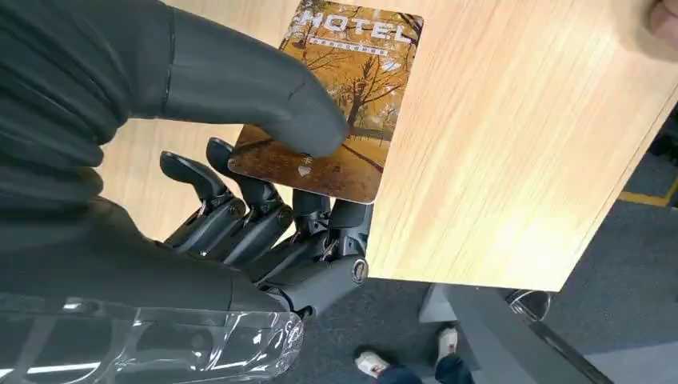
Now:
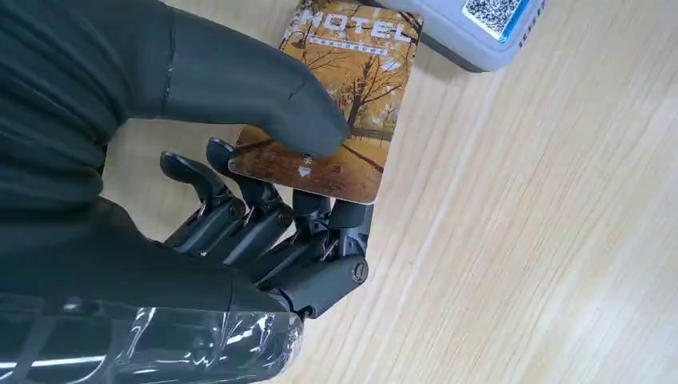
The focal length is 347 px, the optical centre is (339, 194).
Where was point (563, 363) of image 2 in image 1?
[443, 227]
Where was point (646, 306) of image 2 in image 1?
[506, 177]
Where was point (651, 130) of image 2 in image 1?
[497, 23]
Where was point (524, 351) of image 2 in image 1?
[409, 217]
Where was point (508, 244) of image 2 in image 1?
hidden
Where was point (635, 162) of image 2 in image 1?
[486, 52]
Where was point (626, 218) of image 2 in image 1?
[483, 101]
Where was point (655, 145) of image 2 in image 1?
[501, 37]
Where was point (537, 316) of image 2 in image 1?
[417, 187]
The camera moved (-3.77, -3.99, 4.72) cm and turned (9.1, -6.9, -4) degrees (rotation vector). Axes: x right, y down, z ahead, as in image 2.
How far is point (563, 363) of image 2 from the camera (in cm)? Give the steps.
Same point in image 1: (443, 227)
Lens distortion: small
Corrected for the turn = (443, 227) rotated by (-9.1, 6.9, 4) degrees = (490, 296)
Shift in x = 490 - 563 = -73 px
Pixels from centre = 490 - 339 = 151 px
Depth = (focal length × move right - pixels from centre × move ahead) / shift = (347 × (-3.77) - 151 × 4.72) / (-73) = (-1308.19 - 712.72) / (-73) = -2020.91 / (-73) = 27.7 cm
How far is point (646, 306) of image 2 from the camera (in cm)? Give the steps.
Same point in image 1: (506, 177)
Lens distortion: small
Corrected for the turn = (506, 177) rotated by (-9.1, 6.9, 4) degrees = (561, 247)
Shift in x = 561 - 646 = -85 px
Pixels from centre = 561 - 339 = 222 px
Depth = (focal length × move right - pixels from centre × move ahead) / shift = (347 × (-3.77) - 222 × 4.72) / (-85) = (-1308.19 - 1047.84) / (-85) = -2356.03 / (-85) = 27.7 cm
